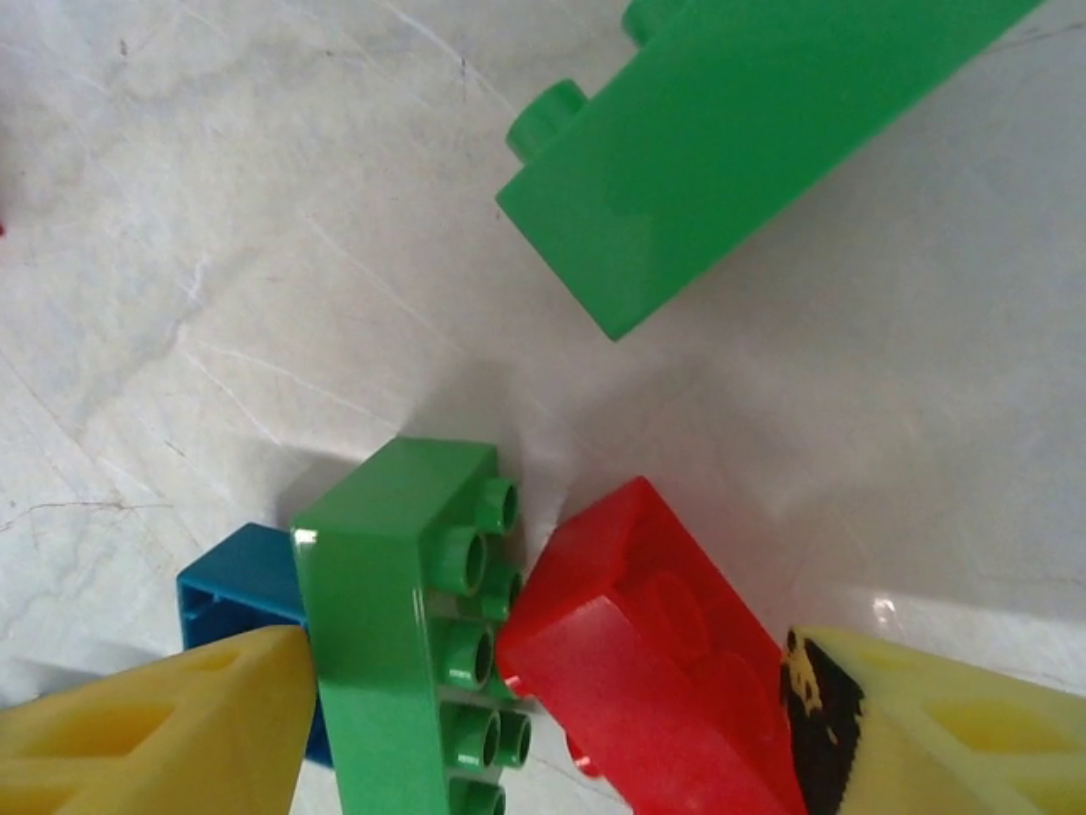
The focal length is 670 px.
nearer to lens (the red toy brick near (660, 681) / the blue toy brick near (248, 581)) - The red toy brick.
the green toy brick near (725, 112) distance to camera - 2.3 inches.
